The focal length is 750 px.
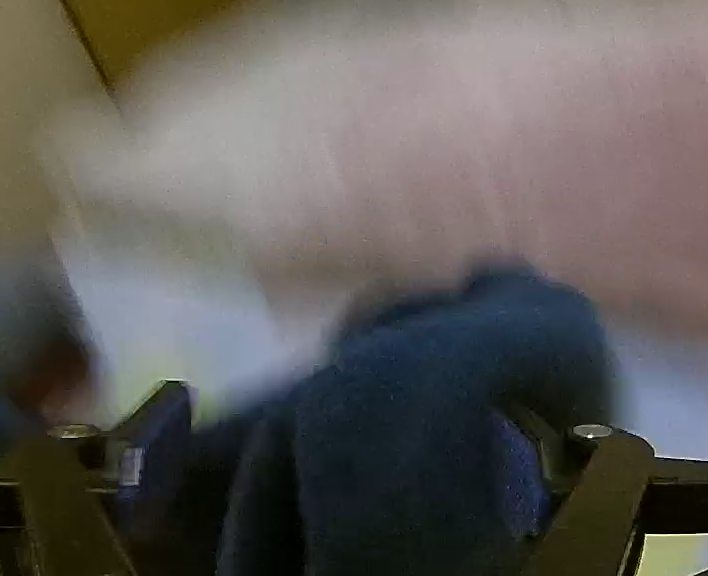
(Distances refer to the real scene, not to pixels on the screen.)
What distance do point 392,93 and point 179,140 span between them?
1.308 ft

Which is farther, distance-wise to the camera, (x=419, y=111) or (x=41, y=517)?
(x=419, y=111)

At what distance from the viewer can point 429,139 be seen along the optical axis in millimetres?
854

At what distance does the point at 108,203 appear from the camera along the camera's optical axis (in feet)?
3.779

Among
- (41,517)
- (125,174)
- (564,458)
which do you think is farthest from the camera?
(125,174)

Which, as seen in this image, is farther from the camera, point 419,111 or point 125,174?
point 125,174

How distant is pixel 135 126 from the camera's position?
4.060 feet

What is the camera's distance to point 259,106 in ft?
3.835

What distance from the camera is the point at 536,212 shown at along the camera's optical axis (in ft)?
2.508

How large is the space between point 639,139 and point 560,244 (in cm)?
14.0

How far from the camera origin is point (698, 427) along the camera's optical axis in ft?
2.146

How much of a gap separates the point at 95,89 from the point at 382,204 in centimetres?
157.6

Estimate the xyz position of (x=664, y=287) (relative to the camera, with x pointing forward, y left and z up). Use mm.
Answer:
(684, -303, -4)

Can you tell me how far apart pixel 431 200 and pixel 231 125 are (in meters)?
0.459

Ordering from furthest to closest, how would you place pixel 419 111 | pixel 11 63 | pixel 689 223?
pixel 11 63
pixel 419 111
pixel 689 223

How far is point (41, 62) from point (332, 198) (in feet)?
4.823

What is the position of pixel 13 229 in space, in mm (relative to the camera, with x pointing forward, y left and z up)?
(1957, 965, 152)

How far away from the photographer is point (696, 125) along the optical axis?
2.296ft

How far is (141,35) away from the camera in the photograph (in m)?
2.159

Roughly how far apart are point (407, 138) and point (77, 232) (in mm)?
650

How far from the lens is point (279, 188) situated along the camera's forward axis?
1.018 metres

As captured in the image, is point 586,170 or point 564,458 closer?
point 564,458

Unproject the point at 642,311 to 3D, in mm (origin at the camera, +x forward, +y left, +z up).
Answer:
(705, -287, -28)
